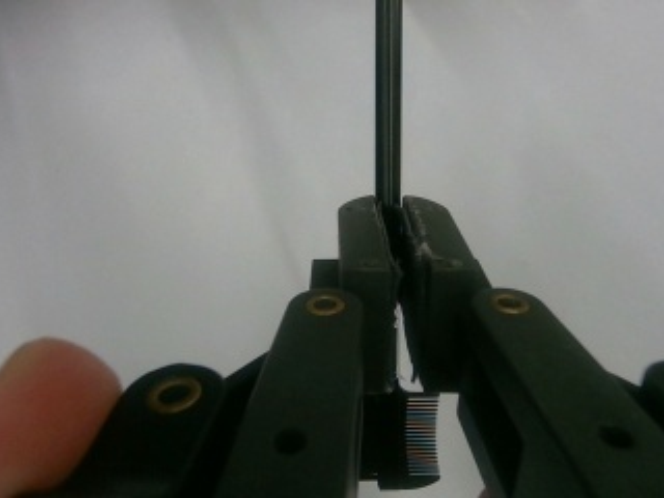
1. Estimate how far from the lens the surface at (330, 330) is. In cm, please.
7.0
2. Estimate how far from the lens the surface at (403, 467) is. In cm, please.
9.3
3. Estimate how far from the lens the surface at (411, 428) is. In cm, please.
9.2
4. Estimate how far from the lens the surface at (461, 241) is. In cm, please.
9.1
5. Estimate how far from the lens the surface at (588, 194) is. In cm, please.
19.9
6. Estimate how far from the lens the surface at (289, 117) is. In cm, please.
21.8
